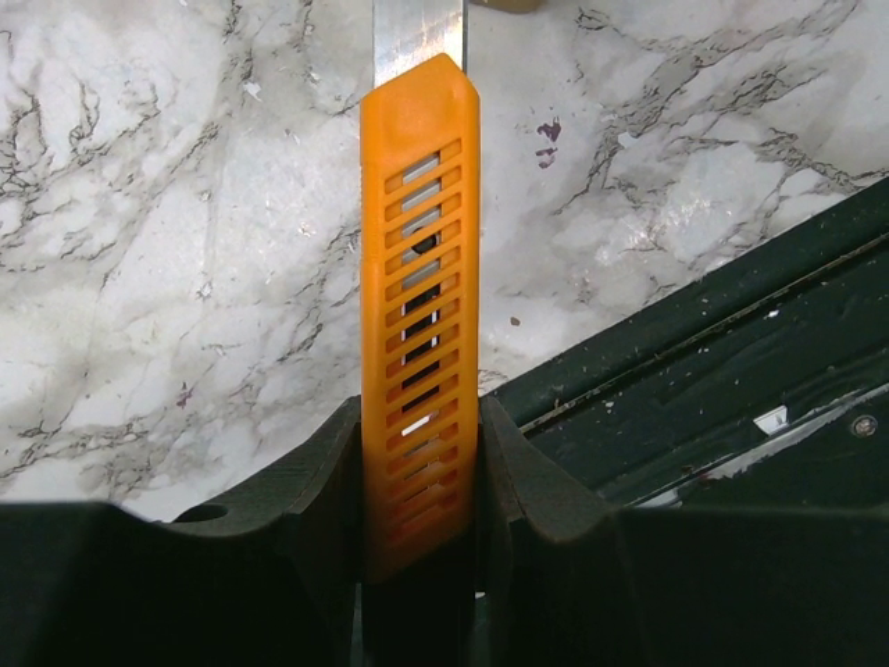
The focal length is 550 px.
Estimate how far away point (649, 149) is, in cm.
24.0
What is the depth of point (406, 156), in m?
0.103
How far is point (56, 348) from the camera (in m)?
0.274
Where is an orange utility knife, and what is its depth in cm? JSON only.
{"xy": [421, 153], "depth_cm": 10.3}
